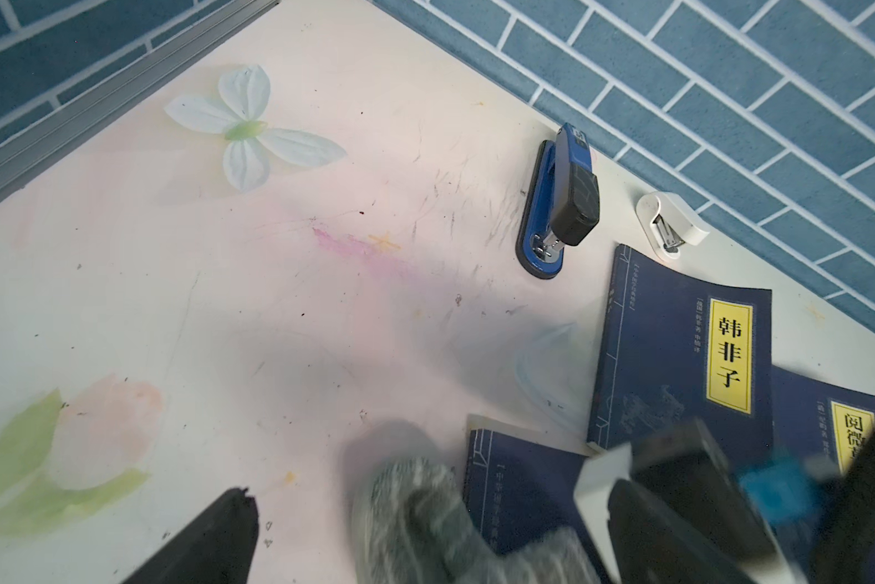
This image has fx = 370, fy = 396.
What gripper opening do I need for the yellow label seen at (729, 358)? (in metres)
0.03m
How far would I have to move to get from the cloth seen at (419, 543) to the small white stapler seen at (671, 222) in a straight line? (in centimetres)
34cm
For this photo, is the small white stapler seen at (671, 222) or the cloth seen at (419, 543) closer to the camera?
The cloth
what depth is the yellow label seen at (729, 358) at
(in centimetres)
29cm
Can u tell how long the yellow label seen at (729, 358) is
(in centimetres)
8cm
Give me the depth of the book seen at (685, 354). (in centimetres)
30cm
